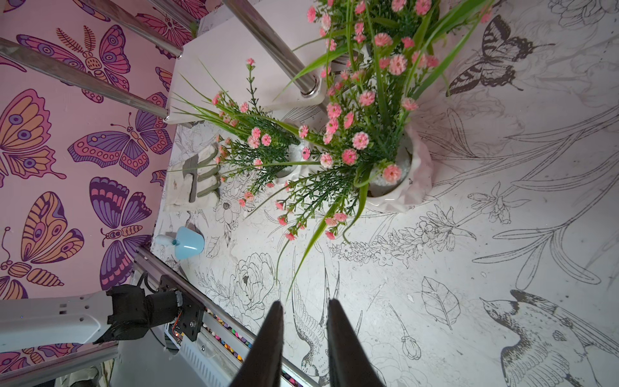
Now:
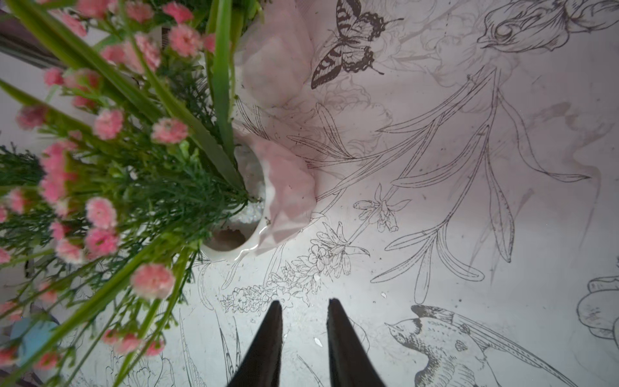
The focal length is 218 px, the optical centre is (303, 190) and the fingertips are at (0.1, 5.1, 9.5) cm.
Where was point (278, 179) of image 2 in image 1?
[421, 155]
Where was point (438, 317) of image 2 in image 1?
[539, 305]
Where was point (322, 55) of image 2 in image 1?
[461, 70]
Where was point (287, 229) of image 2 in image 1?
[413, 197]
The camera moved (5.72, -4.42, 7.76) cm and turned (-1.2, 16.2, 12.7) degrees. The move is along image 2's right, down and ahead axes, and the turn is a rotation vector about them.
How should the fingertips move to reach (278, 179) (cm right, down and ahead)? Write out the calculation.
In image 1: (421, 155)
Lens distortion: small
Corrected for the turn = (421, 155) rotated by (1.2, -16.2, -12.7) degrees = (341, 137)
Shift in x = 341 − 278 = 63 px
Pixels from centre = 341 − 303 = 38 px
Depth = (focal length × move right − pixels from centre × move ahead) ÷ shift = (218 × 5.72 − 38 × 7.76) ÷ 63 = (1246.96 − 294.88) ÷ 63 = 952.08 ÷ 63 = 15.1 cm
Right of the camera = (x − centre x) × depth ÷ focal length = (278 − 303) × 15.1 ÷ 218 = -1.7 cm
Down from the camera = (y − centre y) × depth ÷ focal length = (179 − 190) × 15.1 ÷ 218 = -0.8 cm
From the fingertips = (right, down, depth) − fingertips = (-1.7, -0.8, 15.1) − (0.1, 5.1, 9.5) = (-1.8, -5.9, 5.6) cm
Is that point where the fingertips would close? no
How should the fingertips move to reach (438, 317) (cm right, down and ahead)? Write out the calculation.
In image 1: (539, 305)
Lens distortion: small
Corrected for the turn = (539, 305) rotated by (1.2, -16.2, -12.7) degrees = (447, 239)
Shift in y = 239 − 317 = -78 px
Pixels from centre = 239 − 190 = 49 px
Depth = (focal length × move down − pixels from centre × move ahead) ÷ shift = (218 × (-4.42) − 49 × 7.76) ÷ (-78) = (-963.56 − 380.24) ÷ (-78) = -1343.8 ÷ (-78) = 17.2 cm
Right of the camera ≈ 10.7 cm
Down from the camera ≈ 9.4 cm
From the fingertips = (right, down, depth) − fingertips = (10.7, 9.4, 17.2) − (0.1, 5.1, 9.5) = (10.6, 4.3, 7.7) cm
Is that point where the fingertips would close? no
